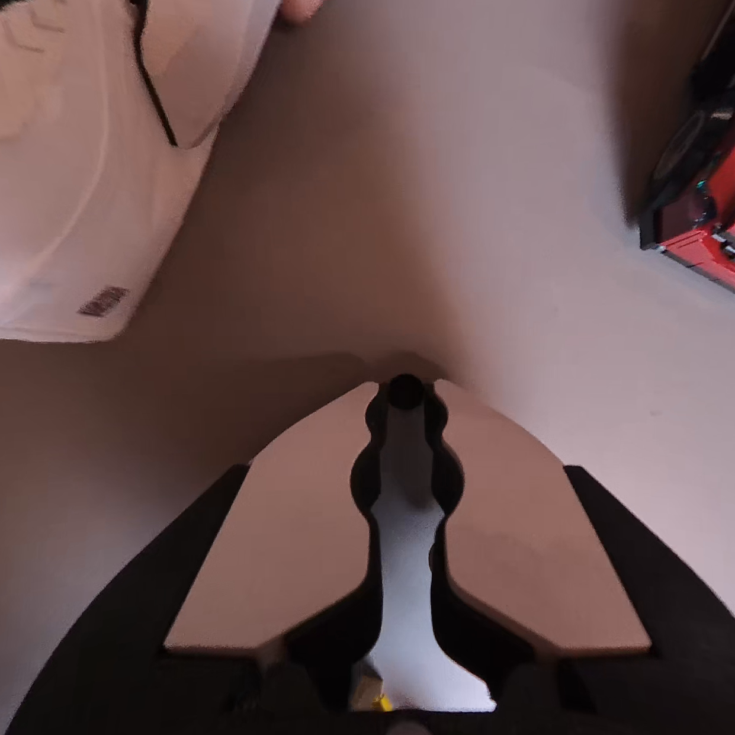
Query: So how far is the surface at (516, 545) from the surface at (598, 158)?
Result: 12.0cm
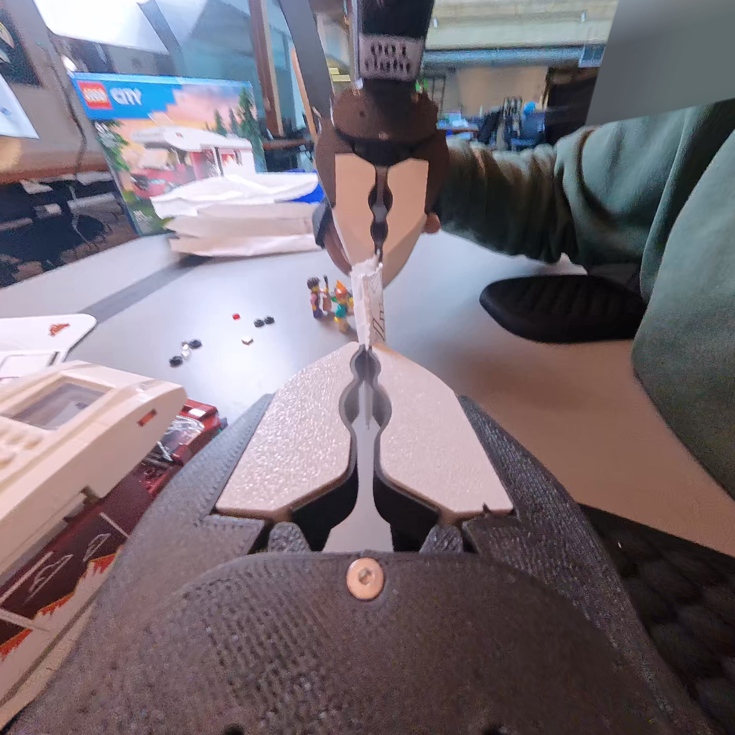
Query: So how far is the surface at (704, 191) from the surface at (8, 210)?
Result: 228.6cm
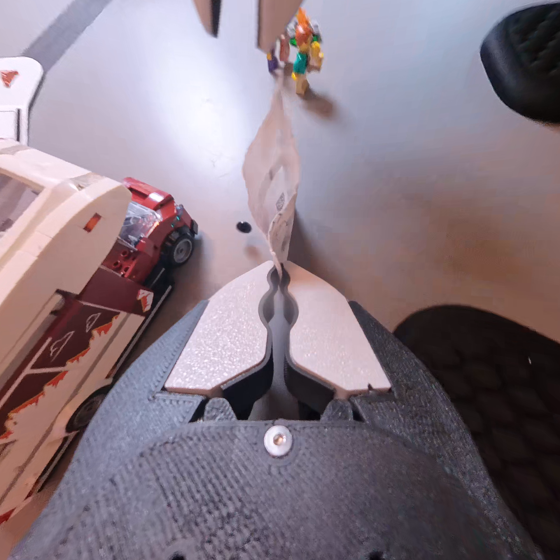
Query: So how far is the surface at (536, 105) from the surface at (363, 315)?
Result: 25.2cm
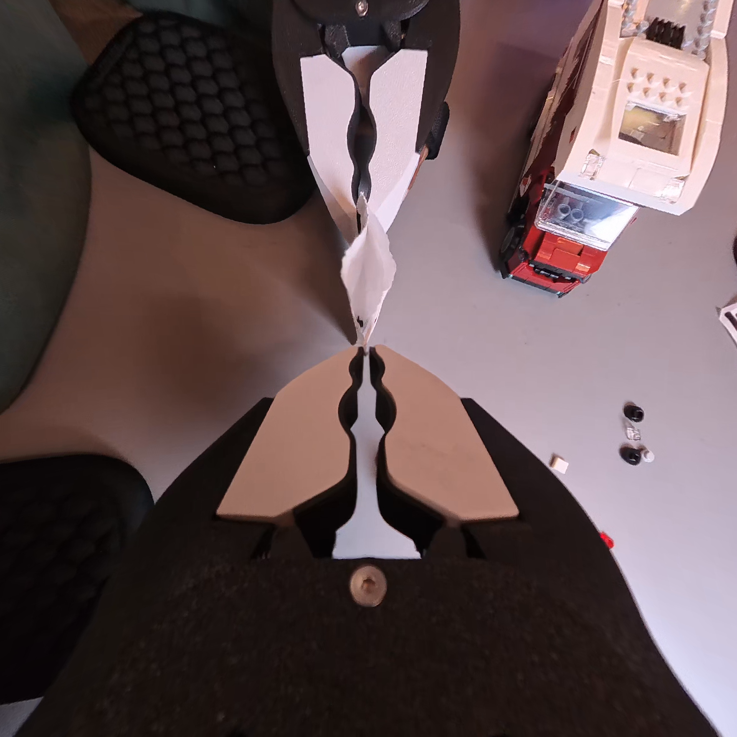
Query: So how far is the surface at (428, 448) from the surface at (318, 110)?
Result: 17.8cm
